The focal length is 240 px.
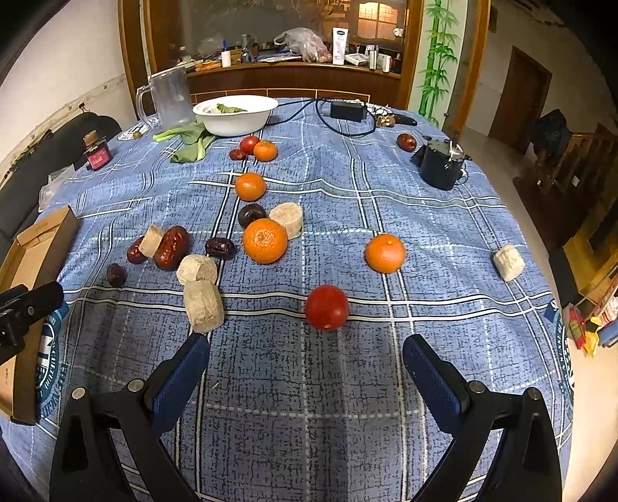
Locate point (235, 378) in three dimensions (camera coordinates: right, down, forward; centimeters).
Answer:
(-4.7, 7.6, 14.3)

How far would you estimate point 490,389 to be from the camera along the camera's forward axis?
0.419 ft

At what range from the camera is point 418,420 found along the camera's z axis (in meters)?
0.123

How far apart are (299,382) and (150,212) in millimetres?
239

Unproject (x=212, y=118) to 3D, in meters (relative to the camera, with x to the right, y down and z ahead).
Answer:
(-0.149, -0.238, 0.306)

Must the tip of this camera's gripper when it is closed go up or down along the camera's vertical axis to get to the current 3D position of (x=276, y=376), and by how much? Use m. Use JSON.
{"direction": "down", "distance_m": 0.036}

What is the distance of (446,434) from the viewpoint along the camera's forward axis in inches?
4.45

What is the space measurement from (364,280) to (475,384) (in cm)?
13.6

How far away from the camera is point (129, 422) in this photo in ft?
0.140

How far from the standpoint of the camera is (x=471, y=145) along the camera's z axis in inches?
93.38

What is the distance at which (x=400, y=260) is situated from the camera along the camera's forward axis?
18.2cm

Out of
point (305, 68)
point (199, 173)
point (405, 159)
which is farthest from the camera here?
point (305, 68)

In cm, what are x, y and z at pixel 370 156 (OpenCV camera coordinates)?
(9.9, -16.7, 32.2)

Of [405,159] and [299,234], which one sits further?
[405,159]

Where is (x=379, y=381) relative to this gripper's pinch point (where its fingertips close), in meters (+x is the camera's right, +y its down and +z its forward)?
(0.049, 0.041, 0.014)

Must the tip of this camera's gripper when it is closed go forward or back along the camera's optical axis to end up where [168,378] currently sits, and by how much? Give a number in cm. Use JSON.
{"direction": "back", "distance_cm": 6.2}

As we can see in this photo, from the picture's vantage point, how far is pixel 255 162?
0.988ft

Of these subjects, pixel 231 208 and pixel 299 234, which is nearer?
pixel 299 234

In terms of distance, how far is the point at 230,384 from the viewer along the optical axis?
141mm

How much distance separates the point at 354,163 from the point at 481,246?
0.635ft

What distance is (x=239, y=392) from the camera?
13.7cm

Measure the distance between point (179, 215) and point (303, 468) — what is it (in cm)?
26.4

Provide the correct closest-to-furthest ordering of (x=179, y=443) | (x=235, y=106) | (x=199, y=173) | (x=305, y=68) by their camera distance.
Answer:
(x=179, y=443), (x=199, y=173), (x=235, y=106), (x=305, y=68)

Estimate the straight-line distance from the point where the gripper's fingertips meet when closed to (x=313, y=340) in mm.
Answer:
36

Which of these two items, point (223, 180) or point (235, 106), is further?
point (235, 106)

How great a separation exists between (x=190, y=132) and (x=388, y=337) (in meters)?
0.456

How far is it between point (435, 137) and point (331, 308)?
0.450 meters
